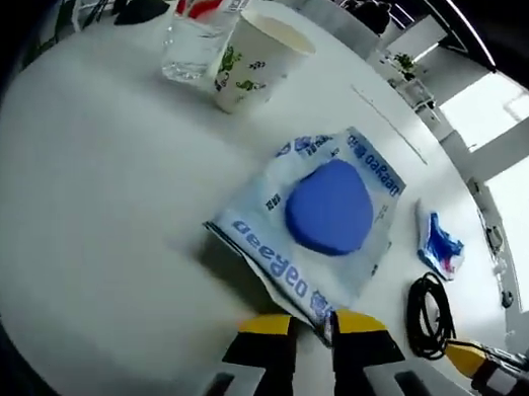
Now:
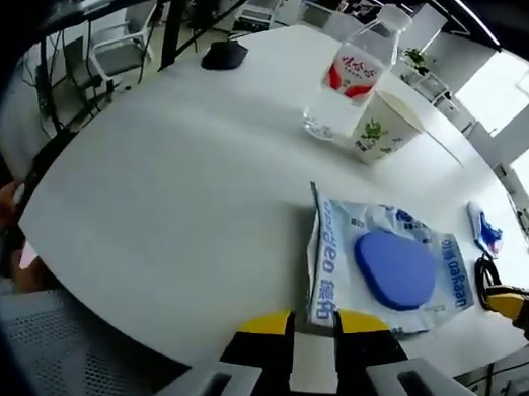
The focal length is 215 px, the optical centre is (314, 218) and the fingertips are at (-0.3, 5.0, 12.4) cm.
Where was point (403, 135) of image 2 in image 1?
[267, 57]
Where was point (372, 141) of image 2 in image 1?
[226, 74]
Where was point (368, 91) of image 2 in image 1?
[219, 8]
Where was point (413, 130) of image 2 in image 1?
[286, 50]
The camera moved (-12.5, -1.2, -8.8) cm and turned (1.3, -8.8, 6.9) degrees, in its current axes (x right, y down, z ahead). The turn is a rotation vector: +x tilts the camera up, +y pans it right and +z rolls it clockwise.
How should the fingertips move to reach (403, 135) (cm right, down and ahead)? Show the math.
Match in image 1: (267, 57)
Lens distortion: too large to triangulate
Estimated depth: about 20.7 cm
Right of the camera: about 9.8 cm
Down from the camera: about -9.1 cm
From the fingertips = (right, down, depth) - fingertips = (9.8, -9.1, 20.7) - (-0.3, 5.0, 12.4) = (10.1, -14.1, 8.3) cm
Between the fingers? no
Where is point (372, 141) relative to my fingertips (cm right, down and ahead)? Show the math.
Match in image 1: (226, 74)
Lens distortion: too large to triangulate
Estimated depth: about 22.7 cm
Right of the camera: about 6.6 cm
Down from the camera: about -8.8 cm
From the fingertips = (right, down, depth) - fingertips = (6.6, -8.8, 22.7) - (-0.3, 5.0, 12.4) = (6.9, -13.8, 10.3) cm
Between the fingers? no
